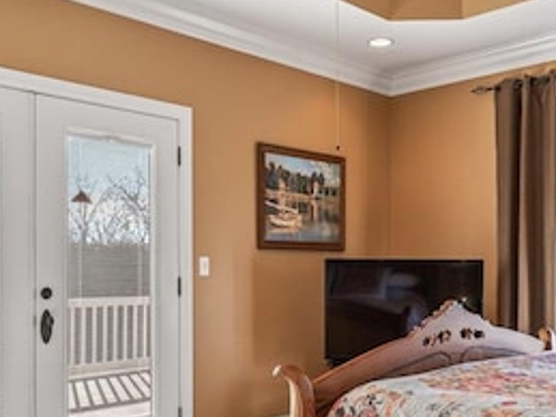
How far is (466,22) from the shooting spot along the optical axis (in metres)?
4.45

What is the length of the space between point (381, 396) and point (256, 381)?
98.1 inches

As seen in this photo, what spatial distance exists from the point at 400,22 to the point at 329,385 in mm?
2840

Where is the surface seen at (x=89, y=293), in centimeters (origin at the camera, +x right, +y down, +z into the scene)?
(-101, 46, 367)

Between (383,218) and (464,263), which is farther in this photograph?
(383,218)

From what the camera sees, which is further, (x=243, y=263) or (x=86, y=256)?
(x=243, y=263)

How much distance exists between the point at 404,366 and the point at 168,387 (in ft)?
6.21

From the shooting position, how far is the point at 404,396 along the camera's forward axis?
2.05m

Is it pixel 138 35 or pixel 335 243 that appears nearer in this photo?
pixel 138 35

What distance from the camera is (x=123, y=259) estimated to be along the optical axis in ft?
12.6

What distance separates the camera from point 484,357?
2.91 metres

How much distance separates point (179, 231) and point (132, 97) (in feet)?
2.61

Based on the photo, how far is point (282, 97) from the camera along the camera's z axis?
487cm

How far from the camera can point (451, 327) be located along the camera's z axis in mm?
2762

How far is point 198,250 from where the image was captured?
13.8ft

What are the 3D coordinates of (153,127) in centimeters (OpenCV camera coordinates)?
(-72, -45, 405)

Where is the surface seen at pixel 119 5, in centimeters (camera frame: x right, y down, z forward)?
(-87, -109, 393)

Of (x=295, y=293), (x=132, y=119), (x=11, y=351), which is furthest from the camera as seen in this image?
(x=295, y=293)

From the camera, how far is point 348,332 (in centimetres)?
445

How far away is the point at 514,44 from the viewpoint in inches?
190

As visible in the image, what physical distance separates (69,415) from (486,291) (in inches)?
116

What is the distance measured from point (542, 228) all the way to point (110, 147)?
2780mm

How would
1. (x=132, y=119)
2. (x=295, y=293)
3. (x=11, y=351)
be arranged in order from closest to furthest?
(x=11, y=351) → (x=132, y=119) → (x=295, y=293)
